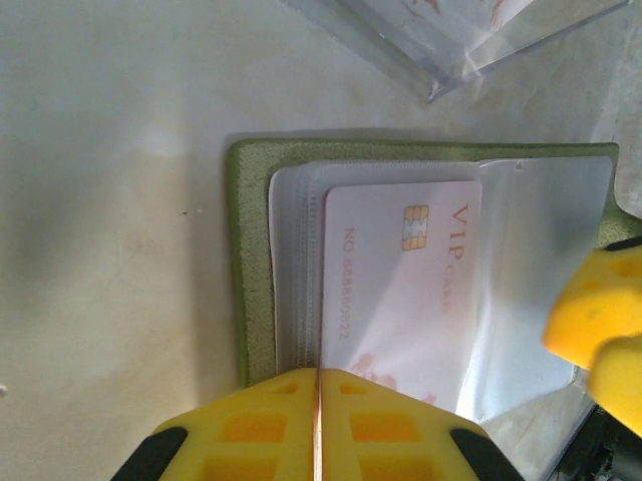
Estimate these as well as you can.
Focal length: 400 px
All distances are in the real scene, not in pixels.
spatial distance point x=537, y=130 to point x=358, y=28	11 cm
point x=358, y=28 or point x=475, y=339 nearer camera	point x=358, y=28
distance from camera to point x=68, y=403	7 cm
